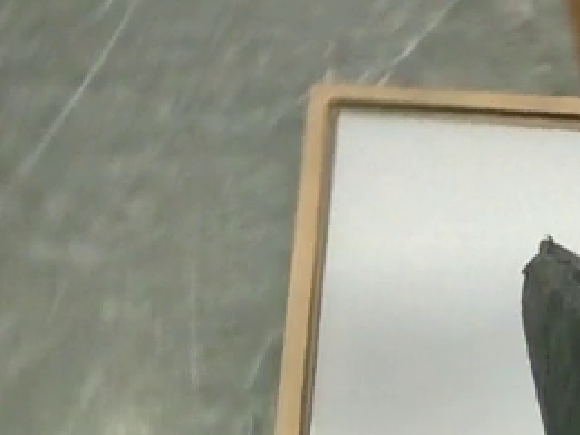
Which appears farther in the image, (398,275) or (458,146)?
(458,146)

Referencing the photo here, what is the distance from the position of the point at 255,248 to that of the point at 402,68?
19.4 centimetres

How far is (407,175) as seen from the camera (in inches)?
27.27

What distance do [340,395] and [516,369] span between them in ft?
0.370

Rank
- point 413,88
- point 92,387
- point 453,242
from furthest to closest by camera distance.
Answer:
1. point 413,88
2. point 453,242
3. point 92,387

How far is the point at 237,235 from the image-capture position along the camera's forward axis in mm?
670

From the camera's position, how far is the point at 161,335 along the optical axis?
0.631 m

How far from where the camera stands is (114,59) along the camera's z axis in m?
0.753

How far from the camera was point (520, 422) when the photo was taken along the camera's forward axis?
1.968 feet

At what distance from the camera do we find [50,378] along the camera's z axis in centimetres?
61.8

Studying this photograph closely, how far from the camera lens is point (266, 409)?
60.6cm

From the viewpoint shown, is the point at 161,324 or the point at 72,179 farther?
the point at 72,179

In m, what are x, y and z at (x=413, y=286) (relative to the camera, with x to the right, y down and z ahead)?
(0.082, 0.045, 0.648)

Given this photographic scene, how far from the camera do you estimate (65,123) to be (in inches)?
28.35

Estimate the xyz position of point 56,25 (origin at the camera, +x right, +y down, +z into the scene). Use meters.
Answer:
(-0.189, -0.156, 0.772)

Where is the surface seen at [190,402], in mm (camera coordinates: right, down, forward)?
(-62, 114, 609)

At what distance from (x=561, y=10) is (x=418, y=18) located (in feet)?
0.384

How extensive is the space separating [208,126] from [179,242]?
0.326ft

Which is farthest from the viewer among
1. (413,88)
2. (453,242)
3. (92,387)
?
(413,88)

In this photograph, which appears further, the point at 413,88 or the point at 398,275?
the point at 413,88

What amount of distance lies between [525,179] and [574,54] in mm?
129

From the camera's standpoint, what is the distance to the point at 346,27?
767 mm

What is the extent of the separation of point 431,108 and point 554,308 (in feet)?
1.956
